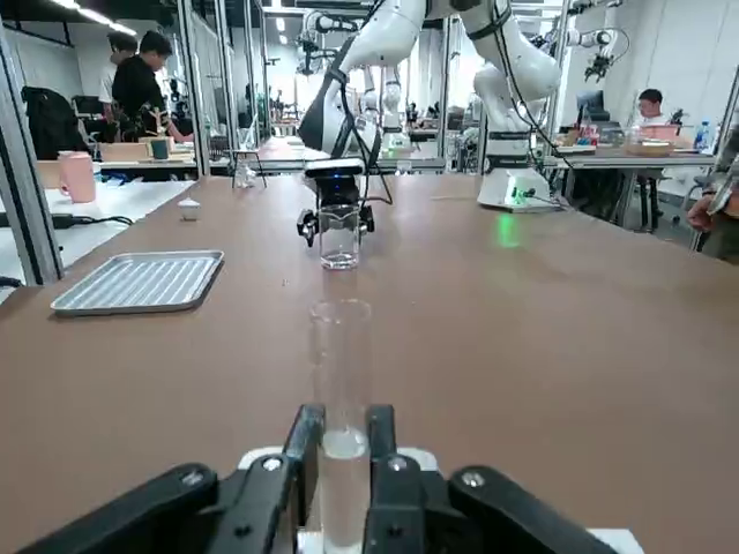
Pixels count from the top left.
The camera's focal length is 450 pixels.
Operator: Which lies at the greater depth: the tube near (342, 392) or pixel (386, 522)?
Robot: the tube near (342, 392)
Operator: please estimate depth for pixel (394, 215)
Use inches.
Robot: 46.2 inches
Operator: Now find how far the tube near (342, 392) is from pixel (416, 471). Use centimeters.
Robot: 4.7 centimeters
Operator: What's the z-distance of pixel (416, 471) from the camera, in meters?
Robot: 0.105 meters
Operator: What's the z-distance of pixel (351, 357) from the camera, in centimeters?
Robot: 14.7 centimeters
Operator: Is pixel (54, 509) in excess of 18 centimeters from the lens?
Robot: yes
